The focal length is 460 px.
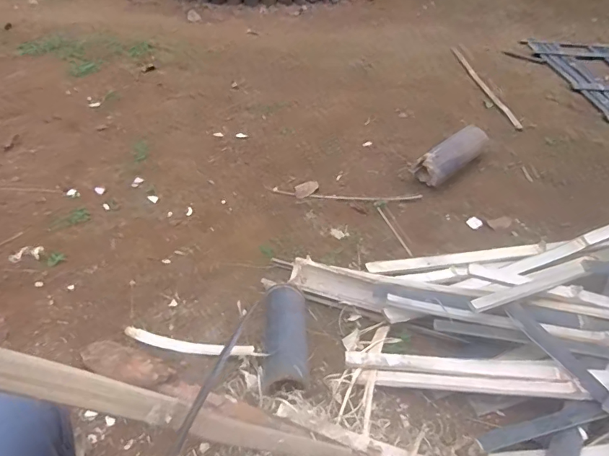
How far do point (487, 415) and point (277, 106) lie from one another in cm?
131.7

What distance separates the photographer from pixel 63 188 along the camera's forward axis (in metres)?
1.309

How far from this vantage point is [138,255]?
1.130 metres

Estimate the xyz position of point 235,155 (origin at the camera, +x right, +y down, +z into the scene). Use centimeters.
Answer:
(-22.8, -24.0, 150.7)

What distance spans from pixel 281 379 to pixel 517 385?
44.3 centimetres

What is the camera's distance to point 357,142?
1.610 metres

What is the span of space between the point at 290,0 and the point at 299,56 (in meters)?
0.724

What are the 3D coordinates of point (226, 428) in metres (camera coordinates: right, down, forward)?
(-0.080, 0.207, 0.471)

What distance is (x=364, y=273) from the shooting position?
1120 millimetres

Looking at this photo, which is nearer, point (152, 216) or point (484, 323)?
point (484, 323)

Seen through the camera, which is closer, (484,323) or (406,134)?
(484,323)

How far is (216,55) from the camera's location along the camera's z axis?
205.0 centimetres

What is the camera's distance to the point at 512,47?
2.505 meters

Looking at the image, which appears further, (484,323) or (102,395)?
(484,323)

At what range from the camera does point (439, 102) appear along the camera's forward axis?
185.3cm

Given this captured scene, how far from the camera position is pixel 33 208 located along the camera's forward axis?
122.5 centimetres

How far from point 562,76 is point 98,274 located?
7.557 ft

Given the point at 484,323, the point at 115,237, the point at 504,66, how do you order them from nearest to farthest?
the point at 484,323 → the point at 115,237 → the point at 504,66

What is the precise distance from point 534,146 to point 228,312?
1332mm

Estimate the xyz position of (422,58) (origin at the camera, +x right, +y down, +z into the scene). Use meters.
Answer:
(0.580, -0.836, 2.240)

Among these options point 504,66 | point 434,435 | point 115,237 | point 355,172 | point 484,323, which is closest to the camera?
point 434,435

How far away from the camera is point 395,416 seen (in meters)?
0.872

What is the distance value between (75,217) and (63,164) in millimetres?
264
